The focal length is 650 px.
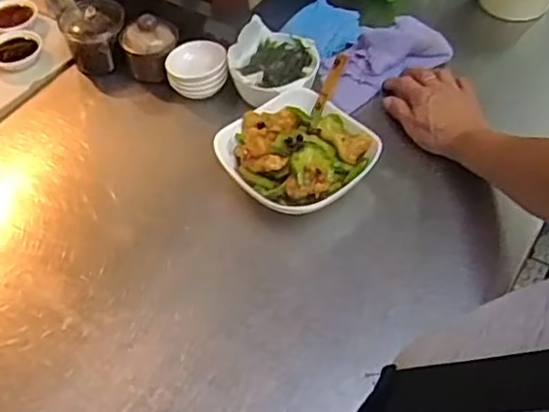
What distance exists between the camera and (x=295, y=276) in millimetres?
661

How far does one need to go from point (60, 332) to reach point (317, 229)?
0.28 m

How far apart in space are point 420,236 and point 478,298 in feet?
0.29

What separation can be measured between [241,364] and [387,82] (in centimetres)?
40.2

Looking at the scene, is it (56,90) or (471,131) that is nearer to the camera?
(471,131)

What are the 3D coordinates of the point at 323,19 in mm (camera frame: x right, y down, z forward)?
(66, -254, 897)

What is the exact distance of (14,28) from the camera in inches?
34.27

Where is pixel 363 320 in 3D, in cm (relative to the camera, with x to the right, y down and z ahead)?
(8.5, 10.9, 62.7)

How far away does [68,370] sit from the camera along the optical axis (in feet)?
1.92

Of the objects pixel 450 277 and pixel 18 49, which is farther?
pixel 18 49

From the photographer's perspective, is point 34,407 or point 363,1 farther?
point 363,1

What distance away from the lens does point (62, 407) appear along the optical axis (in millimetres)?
565

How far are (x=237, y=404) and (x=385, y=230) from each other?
243 mm

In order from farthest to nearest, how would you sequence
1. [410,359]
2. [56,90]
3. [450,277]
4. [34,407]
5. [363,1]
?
1. [363,1]
2. [56,90]
3. [450,277]
4. [34,407]
5. [410,359]

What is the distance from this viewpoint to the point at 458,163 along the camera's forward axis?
71.5 cm

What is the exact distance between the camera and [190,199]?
0.72 m

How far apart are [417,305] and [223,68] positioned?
0.36 m

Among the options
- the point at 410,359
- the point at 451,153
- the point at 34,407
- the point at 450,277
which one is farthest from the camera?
the point at 451,153

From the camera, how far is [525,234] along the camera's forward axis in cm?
65.7

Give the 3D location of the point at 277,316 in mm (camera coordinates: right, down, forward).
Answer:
(3, 106, 629)

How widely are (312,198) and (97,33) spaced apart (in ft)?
1.24

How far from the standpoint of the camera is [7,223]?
27.46 inches

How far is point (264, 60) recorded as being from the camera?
0.79 m
